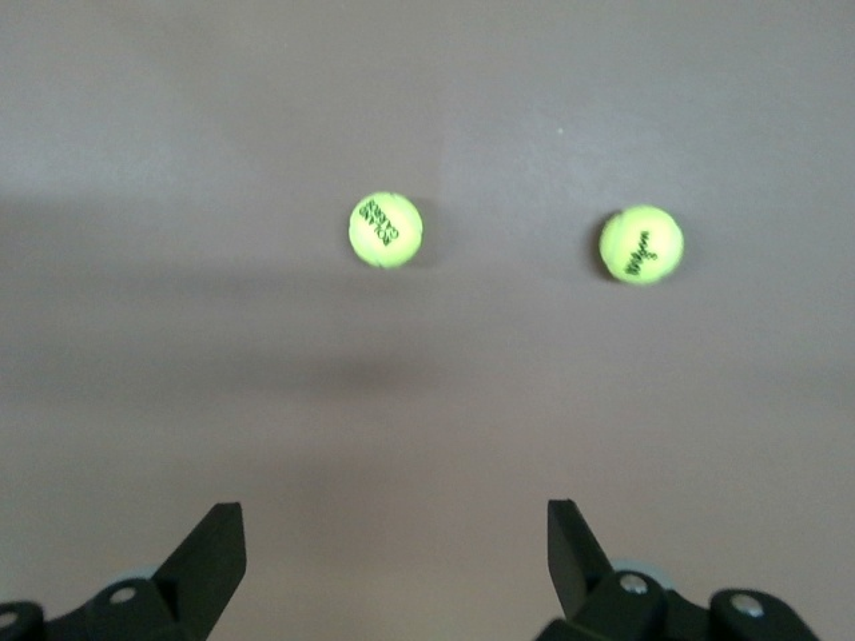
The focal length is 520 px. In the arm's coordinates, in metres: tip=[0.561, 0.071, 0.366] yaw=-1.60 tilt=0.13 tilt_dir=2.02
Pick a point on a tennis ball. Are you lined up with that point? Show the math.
Tennis ball: at (643, 239)
Spot straight below the gripper: (457, 318)
Error right in the image ~ 0.160 m
Error up in the image ~ 0.079 m
Image right, in the arm's axes = (cos(yaw), sin(yaw)) = (cos(-1.60), sin(-1.60)) = (-0.029, -1.000)
Image up, in the arm's axes = (-sin(yaw), cos(yaw)) = (1.000, -0.029)
Move = error right * image right + error up * image up = 0.160 * (-0.029, -1.000) + 0.079 * (1.000, -0.029) = (0.074, -0.162) m
New position = tip + move = (0.561, 0.071) + (0.074, -0.162) = (0.635, -0.091) m
Distance to move = sqrt(0.074**2 + (-0.162)**2) = 0.178 m
Lined up (within 0.02 m)? 0.178 >= 0.02, so no
